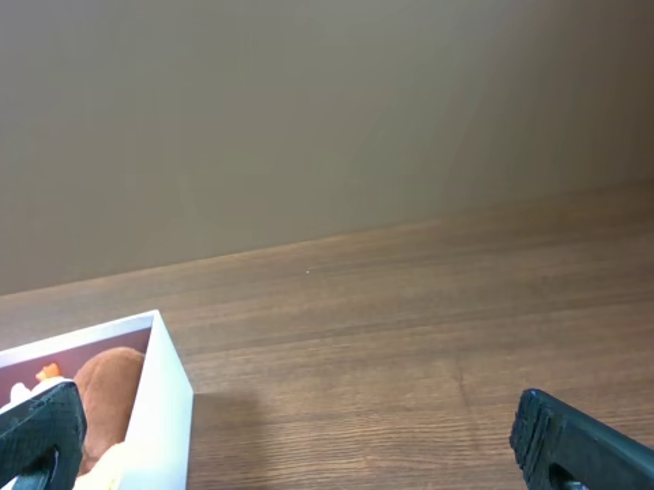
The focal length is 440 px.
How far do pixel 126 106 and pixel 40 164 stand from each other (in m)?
0.154

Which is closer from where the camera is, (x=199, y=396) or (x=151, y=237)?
(x=199, y=396)

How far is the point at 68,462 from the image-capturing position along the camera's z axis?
85 millimetres

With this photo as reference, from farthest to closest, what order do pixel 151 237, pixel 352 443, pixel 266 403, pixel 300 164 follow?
pixel 151 237 → pixel 300 164 → pixel 266 403 → pixel 352 443

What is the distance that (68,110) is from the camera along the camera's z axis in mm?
553

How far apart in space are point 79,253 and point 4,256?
0.120 metres

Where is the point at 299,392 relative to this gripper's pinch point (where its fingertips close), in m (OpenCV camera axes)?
(-0.019, 0.089, 0.273)

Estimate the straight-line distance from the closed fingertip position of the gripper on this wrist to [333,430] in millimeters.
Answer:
254

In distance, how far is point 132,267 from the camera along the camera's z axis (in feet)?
2.157

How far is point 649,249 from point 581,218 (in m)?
0.096

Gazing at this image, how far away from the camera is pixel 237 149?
1.897 feet

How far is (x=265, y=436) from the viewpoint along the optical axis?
33.3 centimetres

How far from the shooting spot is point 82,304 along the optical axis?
0.595m

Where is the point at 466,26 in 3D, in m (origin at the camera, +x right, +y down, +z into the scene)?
(0.161, -0.253, 0.516)

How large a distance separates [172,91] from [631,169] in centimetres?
60.6

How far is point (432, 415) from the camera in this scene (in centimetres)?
32.4

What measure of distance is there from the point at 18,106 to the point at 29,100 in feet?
0.062

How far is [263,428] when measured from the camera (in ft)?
1.120

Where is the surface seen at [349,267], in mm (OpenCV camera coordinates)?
(27, 28, 544)

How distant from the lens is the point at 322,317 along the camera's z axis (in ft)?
1.514

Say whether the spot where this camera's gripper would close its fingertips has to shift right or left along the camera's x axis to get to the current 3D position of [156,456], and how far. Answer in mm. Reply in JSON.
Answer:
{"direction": "left", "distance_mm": 102}

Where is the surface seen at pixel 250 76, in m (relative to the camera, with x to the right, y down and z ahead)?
(-0.095, -0.206, 0.538)

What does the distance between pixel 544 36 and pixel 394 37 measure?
0.174 m

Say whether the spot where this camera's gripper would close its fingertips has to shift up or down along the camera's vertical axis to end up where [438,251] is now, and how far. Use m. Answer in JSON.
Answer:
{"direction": "up", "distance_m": 0.027}

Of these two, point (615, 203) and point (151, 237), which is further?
point (151, 237)

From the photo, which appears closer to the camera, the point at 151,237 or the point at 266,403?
the point at 266,403

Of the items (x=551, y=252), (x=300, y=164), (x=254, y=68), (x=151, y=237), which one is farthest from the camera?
(x=151, y=237)
